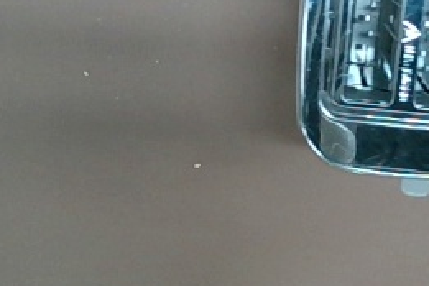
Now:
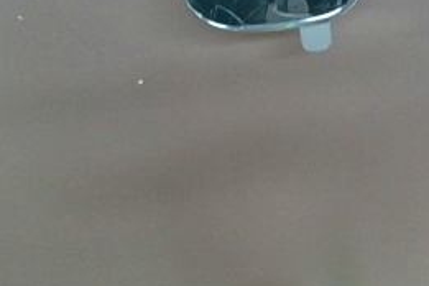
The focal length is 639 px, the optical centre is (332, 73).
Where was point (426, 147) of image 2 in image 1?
out of view
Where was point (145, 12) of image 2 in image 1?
[220, 95]
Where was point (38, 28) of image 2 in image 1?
[102, 88]
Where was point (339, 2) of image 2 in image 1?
out of view
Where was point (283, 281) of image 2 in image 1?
out of view
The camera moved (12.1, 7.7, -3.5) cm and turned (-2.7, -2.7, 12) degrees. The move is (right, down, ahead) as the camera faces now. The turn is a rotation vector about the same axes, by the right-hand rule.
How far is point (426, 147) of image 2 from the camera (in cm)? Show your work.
In image 1: out of view, so can't triangulate
Estimated depth: about 70.5 cm
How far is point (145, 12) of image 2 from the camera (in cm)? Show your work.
In image 1: (220, 95)
Lens distortion: small
Corrected for the turn = (220, 95) rotated by (2.7, 2.7, -12) degrees = (255, 85)
Parallax in x = 255 - 145 = 110 px
Pixels from centre = 255 - 332 = -77 px
Depth = (focal length * move right - pixels from centre * move ahead) / parallax = (639 * 12.1 - (-77) * (-3.5)) / 110 = (7731.9 - 269.5) / 110 = 7462.4 / 110 = 67.8 cm
